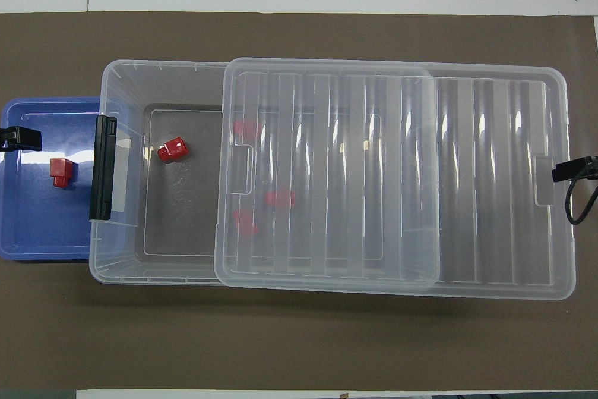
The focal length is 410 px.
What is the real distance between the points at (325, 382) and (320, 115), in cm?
52.8
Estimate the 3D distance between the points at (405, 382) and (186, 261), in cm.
50.1
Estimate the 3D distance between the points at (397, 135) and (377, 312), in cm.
37.1
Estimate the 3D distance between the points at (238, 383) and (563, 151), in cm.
72.2
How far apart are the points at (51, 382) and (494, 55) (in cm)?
114.7
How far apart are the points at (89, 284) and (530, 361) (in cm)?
90.4
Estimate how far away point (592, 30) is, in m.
0.891
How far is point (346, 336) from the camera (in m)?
0.818
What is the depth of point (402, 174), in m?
0.680
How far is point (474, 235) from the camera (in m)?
0.662
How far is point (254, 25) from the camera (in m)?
0.892
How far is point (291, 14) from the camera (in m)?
0.897
